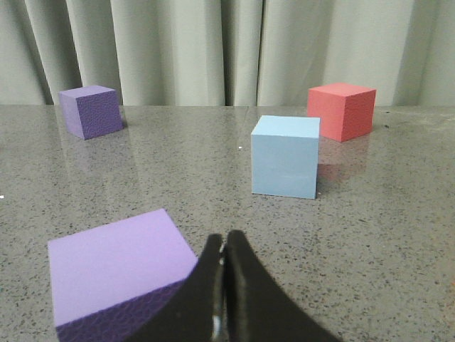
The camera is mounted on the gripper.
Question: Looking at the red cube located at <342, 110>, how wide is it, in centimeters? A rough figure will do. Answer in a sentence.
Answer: The physical width of the red cube located at <342, 110> comes out to 8 cm.

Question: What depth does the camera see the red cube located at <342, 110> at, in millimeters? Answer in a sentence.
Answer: The depth of the red cube located at <342, 110> is 436 mm.

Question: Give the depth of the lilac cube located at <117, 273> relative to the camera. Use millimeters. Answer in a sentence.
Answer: In camera coordinates, the lilac cube located at <117, 273> has a depth of 155 mm.

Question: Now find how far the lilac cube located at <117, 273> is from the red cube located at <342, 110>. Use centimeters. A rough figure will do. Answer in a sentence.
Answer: The vector from the red cube located at <342, 110> to the lilac cube located at <117, 273> has a length of 36 cm.

